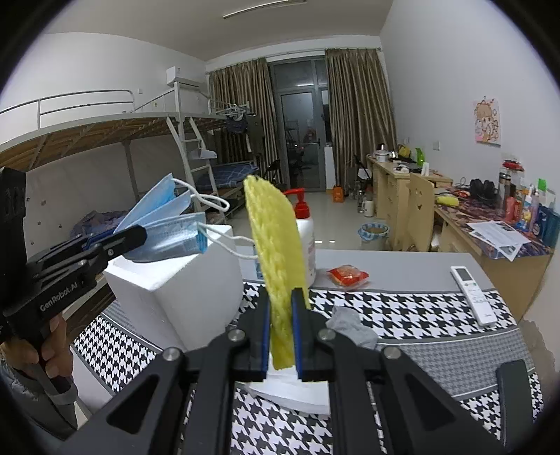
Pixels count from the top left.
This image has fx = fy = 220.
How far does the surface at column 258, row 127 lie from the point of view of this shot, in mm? 3397 millimeters
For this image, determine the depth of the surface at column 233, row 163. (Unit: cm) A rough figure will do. 368 centimeters
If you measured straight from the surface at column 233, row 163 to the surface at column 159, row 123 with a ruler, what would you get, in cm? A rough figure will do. 199 centimeters
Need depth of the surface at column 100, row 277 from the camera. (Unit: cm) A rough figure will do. 108 centimeters
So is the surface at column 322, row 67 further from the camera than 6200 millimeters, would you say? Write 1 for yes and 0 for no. 0
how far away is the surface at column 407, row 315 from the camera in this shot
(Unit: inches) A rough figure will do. 13 inches
